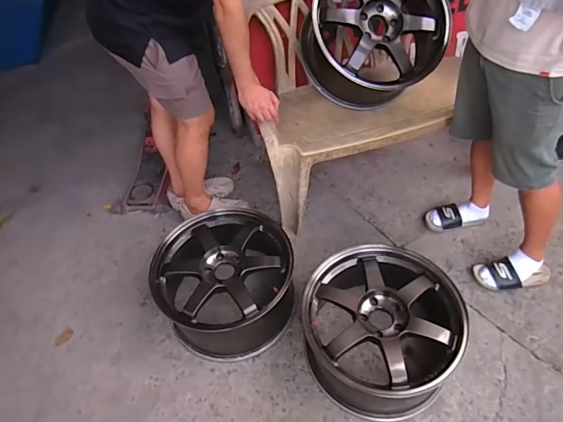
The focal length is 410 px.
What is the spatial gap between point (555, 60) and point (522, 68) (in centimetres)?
8.3

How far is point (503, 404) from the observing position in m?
1.292

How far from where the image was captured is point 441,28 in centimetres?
146.3

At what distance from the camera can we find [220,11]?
3.866 ft

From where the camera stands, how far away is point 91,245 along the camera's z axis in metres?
1.827

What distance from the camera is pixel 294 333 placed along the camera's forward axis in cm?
150.0

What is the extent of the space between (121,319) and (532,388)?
147.6 centimetres

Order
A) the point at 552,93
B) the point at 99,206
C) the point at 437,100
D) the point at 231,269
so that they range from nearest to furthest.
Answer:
the point at 552,93, the point at 231,269, the point at 437,100, the point at 99,206

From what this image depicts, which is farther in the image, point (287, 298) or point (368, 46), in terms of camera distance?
point (287, 298)

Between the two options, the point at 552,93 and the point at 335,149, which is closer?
the point at 552,93

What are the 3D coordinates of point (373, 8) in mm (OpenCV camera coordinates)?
(320, -706, 1419)

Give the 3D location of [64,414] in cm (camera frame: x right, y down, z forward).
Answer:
(-73.4, 69.1, 141.0)

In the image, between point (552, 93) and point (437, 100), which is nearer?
point (552, 93)

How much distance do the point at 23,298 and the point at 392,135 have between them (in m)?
1.615

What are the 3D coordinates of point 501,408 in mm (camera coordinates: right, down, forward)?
(686, 616, 1285)

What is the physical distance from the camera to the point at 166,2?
122.9cm

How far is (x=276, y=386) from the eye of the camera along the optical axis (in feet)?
4.601

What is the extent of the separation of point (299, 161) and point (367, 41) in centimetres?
48.0

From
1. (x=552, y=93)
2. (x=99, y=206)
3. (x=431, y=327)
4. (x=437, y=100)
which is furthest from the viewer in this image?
(x=99, y=206)

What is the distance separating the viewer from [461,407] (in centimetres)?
130.4

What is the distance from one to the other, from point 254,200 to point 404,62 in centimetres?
93.0

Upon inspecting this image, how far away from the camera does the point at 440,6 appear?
143.7cm

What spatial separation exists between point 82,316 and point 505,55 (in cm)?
173.9
